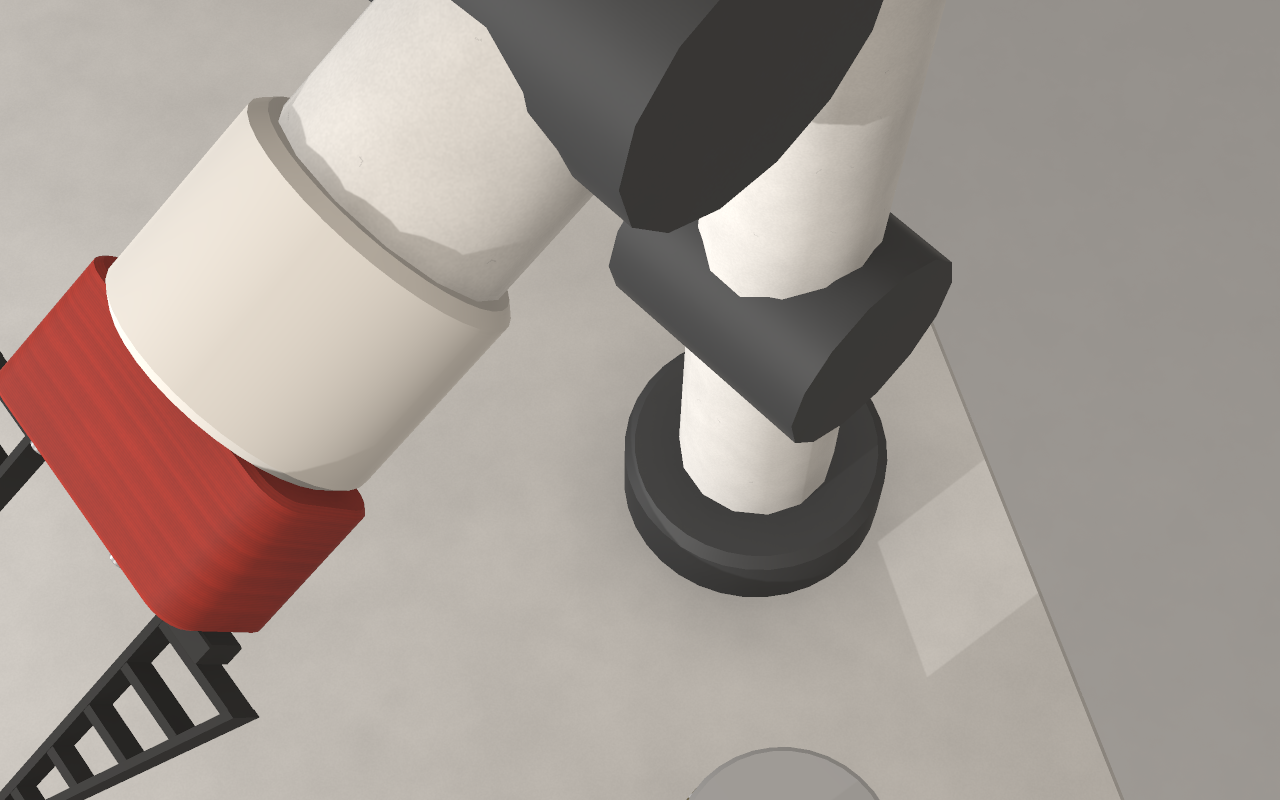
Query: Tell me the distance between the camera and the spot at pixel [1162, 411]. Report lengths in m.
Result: 1.932
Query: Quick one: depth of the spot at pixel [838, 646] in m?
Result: 0.826
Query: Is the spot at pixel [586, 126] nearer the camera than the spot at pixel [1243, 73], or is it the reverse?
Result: spot at pixel [586, 126]
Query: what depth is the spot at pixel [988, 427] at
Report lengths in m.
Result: 1.922
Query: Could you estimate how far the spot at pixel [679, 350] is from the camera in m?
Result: 0.887
